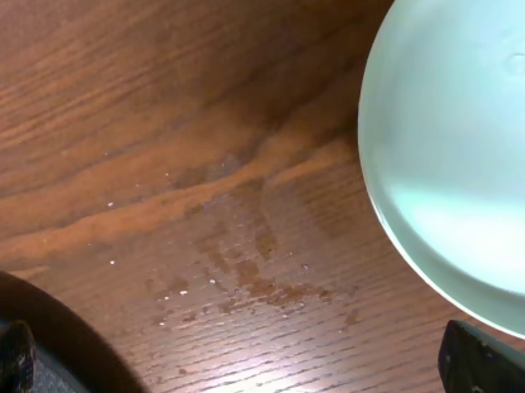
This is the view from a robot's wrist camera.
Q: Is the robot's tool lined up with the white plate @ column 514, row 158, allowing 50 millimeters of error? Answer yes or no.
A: no
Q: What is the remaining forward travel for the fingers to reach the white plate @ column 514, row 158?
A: 111 millimeters
